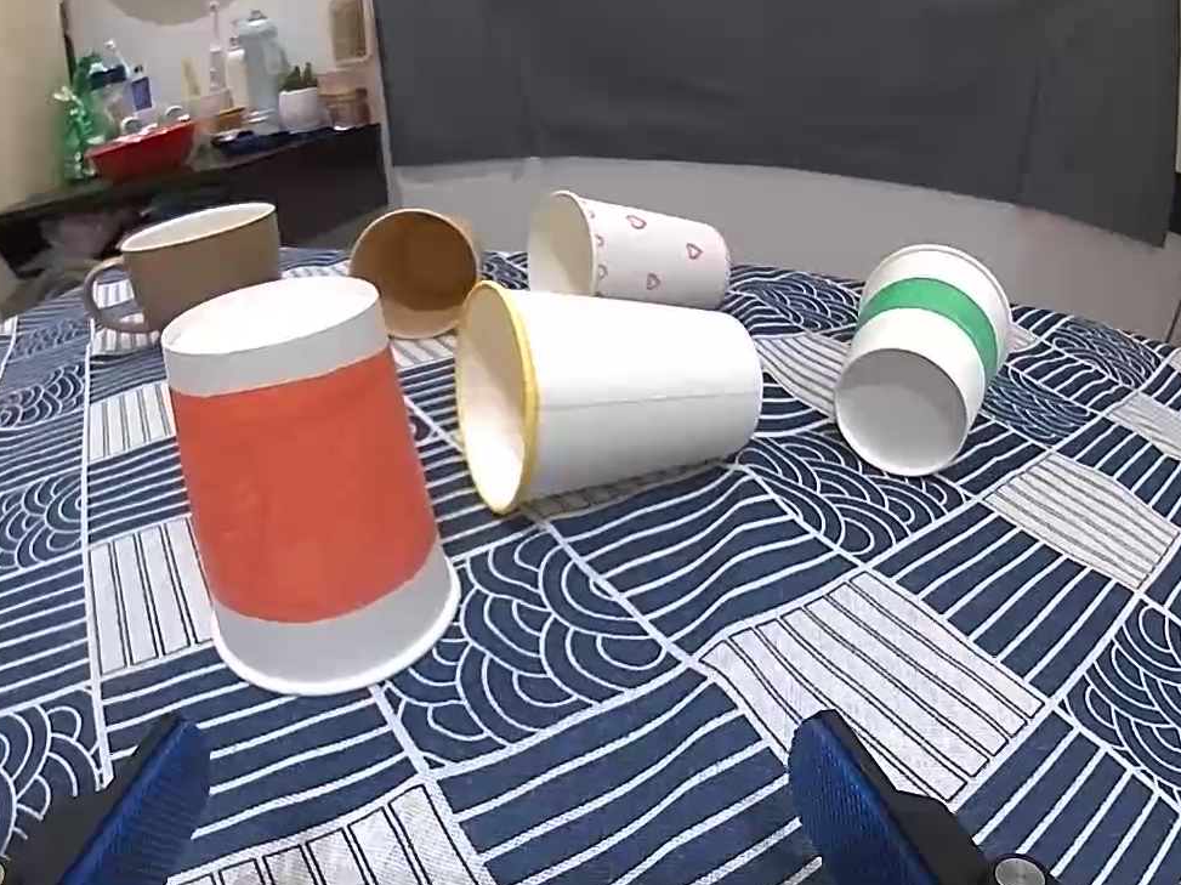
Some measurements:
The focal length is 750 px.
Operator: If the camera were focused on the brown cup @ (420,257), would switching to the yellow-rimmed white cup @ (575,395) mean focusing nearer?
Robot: yes
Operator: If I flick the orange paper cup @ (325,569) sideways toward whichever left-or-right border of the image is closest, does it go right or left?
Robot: left
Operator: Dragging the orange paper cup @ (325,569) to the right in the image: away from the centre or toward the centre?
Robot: toward the centre
